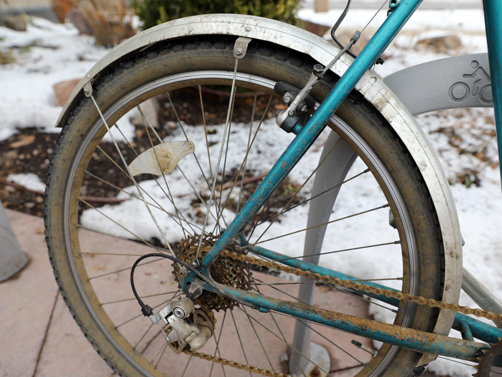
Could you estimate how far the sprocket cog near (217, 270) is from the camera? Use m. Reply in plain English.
The sprocket cog near (217, 270) sits about 0.75 metres away.
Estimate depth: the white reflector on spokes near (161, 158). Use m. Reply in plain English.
Looks like 0.77 metres.
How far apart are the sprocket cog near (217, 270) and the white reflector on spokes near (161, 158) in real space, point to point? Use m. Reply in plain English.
My estimate is 0.21 metres.
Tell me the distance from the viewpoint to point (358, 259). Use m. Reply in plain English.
I'd estimate 1.18 metres.
